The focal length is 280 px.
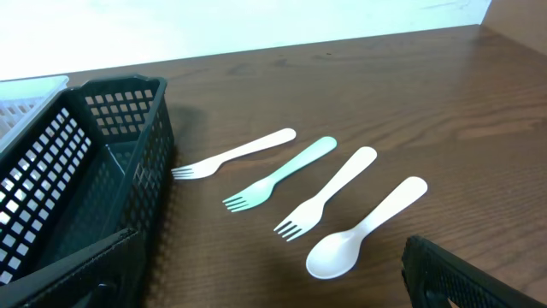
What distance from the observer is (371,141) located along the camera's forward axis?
13.63 inches

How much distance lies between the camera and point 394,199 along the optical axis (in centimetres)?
27.8

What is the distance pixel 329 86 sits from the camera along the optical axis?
45.2 cm

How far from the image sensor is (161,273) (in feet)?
0.78

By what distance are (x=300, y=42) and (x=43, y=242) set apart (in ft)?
1.77

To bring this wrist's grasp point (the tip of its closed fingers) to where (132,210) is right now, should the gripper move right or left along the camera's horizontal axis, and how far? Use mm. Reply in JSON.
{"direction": "left", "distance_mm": 108}

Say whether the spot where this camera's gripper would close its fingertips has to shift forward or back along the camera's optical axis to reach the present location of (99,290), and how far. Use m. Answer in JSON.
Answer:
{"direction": "back", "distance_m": 0.021}

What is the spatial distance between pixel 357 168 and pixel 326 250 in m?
0.11

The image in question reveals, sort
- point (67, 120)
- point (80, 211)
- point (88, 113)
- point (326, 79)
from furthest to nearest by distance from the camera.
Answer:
point (326, 79), point (88, 113), point (67, 120), point (80, 211)

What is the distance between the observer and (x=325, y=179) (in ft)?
1.00

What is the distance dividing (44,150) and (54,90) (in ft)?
0.26

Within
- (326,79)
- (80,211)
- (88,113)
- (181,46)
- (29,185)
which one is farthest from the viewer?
(181,46)

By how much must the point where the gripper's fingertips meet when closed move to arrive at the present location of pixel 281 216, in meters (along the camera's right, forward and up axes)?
(0.011, 0.179, -0.028)

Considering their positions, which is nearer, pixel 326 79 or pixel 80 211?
pixel 80 211

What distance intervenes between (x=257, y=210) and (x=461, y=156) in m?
0.24

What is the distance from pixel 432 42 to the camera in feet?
1.82

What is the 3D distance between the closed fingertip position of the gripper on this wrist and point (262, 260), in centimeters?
15.9

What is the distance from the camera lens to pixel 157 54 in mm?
566

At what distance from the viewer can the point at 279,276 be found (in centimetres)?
23.0

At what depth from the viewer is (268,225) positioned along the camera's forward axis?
26.7cm

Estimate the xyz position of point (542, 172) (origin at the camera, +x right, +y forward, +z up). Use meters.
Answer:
(0.288, 0.292, -0.021)

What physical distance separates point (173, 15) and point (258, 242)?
0.47 meters

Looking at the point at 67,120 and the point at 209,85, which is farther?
the point at 209,85

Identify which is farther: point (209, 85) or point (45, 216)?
point (209, 85)

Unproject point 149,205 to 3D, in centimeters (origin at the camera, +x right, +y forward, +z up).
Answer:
(-11.2, 25.4, -4.9)

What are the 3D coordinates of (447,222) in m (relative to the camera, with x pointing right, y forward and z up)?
(0.164, 0.256, -0.064)

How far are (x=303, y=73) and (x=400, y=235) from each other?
0.33 meters
